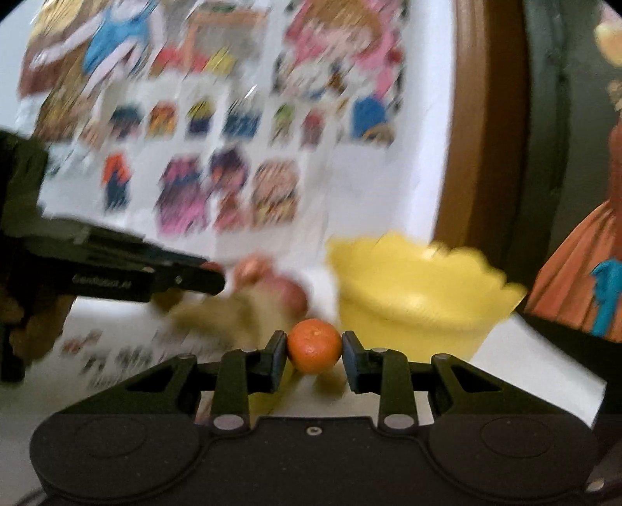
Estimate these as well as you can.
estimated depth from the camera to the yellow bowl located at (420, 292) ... 0.374m.
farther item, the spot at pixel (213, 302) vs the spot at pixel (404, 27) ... The spot at pixel (404, 27).
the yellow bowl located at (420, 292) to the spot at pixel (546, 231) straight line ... 0.480m.
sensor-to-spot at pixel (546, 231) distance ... 0.545m.
